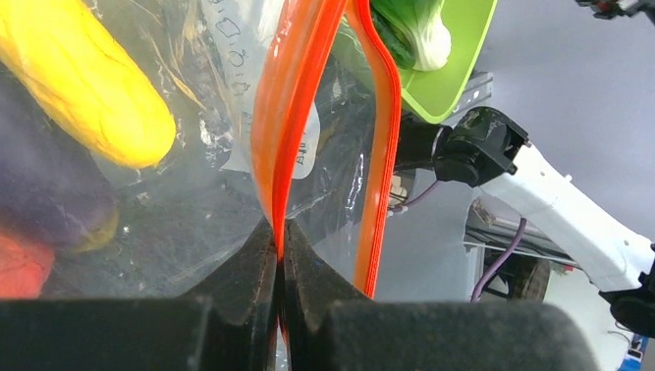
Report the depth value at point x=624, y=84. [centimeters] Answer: 66.9 cm
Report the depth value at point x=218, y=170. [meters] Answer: 0.385 m
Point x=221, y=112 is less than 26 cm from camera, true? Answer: no
